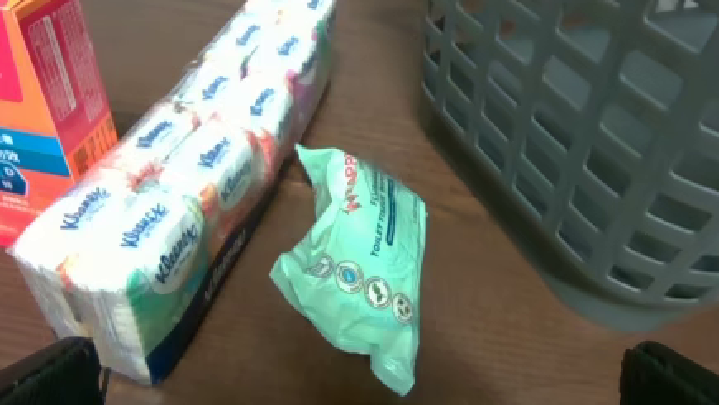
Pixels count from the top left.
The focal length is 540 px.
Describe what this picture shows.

A mint-green packet of toilet tissue wipes lies on a brown wooden surface between a wrapped bundle of Kleenex tissue packs and a grey plastic basket, with part of an orange and pink box at the left.

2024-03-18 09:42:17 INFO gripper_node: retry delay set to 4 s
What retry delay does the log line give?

4 s

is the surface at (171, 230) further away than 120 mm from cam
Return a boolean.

true

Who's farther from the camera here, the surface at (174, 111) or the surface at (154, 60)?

the surface at (154, 60)

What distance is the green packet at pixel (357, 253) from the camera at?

237 mm

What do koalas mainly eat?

Koalas mainly eat eucalyptus leaves.

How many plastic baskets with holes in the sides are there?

One

